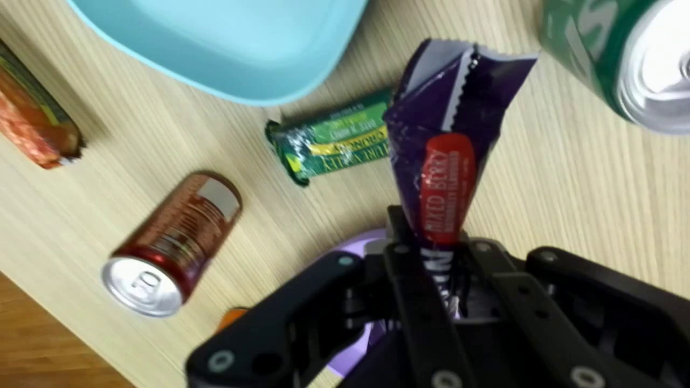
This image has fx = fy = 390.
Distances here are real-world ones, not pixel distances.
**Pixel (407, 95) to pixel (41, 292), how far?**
53.3 centimeters

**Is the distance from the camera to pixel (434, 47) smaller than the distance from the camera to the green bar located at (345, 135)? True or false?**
true

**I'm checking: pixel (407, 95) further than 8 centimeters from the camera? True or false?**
true

